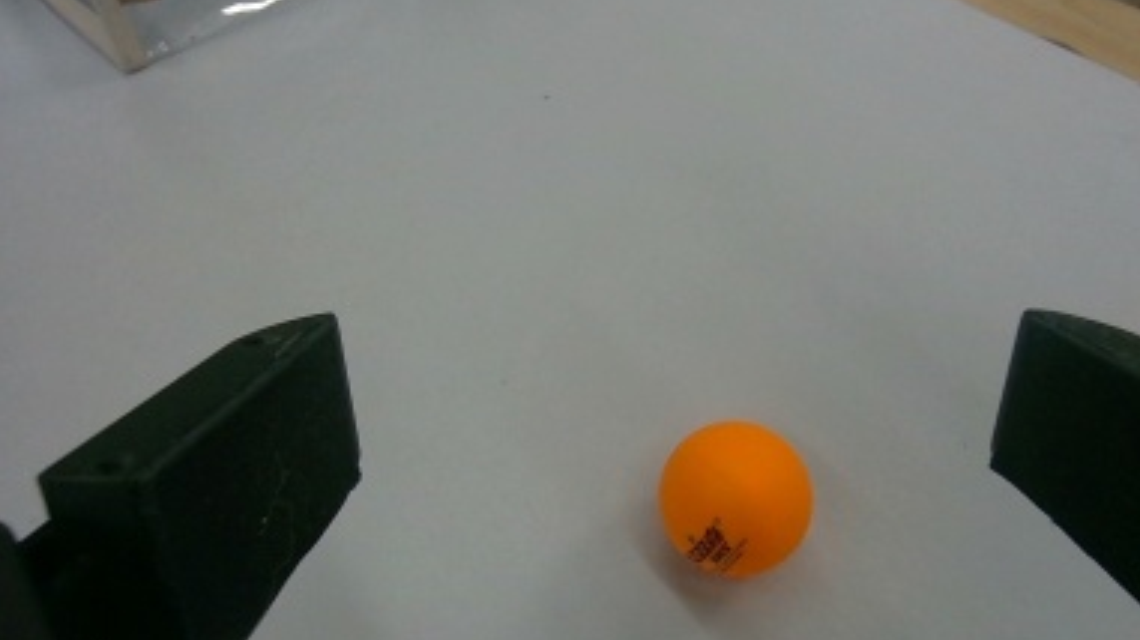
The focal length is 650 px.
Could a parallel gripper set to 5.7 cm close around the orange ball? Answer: Yep.
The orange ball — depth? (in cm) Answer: About 15.5 cm.
